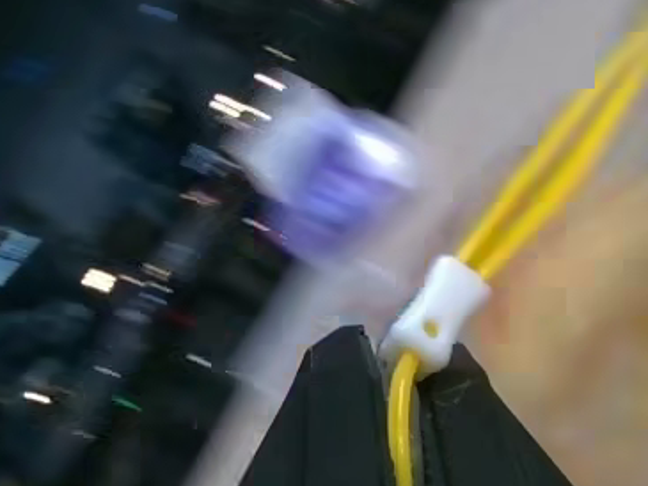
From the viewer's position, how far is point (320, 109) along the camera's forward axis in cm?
56.2

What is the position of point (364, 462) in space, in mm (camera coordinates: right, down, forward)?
(4, 21, 65)

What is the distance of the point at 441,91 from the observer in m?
0.67

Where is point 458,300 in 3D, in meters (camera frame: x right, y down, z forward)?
(0.015, 0.007, 0.081)

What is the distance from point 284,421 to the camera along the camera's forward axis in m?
0.07

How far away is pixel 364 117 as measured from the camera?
22.03 inches

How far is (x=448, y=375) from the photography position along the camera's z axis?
7.7cm

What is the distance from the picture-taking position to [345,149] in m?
0.55

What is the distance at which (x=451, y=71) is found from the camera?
0.68m

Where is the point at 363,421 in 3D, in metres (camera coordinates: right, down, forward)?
(0.004, 0.018, 0.070)

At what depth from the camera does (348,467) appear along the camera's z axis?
0.07m

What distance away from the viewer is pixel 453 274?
0.08 metres
